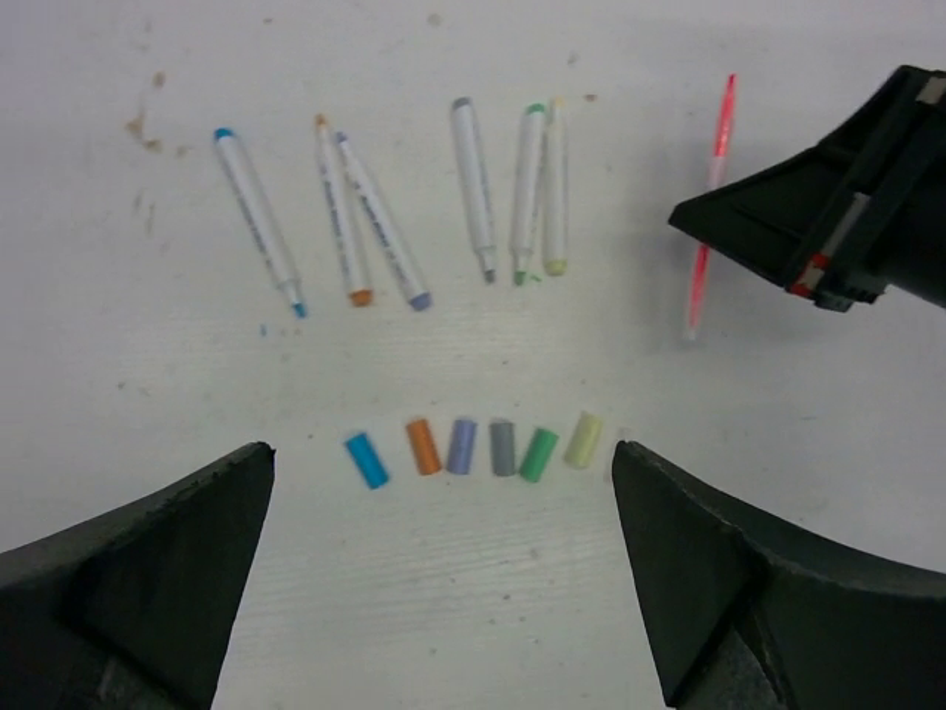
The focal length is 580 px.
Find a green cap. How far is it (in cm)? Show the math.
Pixel: (543, 443)
Edge pixels: (526, 480), (548, 431)
Apparent size = √((548 - 526)² + (480 - 431)²) = 54 px
Actual size ≈ 3.1 cm
Distance from the camera = focal length · actual size / apparent size = 580 · 3.1 / 54 = 33.3 cm
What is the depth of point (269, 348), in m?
0.318
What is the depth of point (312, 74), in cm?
33.5
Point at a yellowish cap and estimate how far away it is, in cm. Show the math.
Pixel: (583, 444)
Edge pixels: (574, 466), (594, 416)
Apparent size = √((594 - 574)² + (466 - 416)²) = 54 px
Actual size ≈ 3.2 cm
Distance from the camera = focal length · actual size / apparent size = 580 · 3.2 / 54 = 34.4 cm
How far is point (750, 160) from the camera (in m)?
0.387
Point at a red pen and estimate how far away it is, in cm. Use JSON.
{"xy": [725, 129], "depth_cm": 37.9}
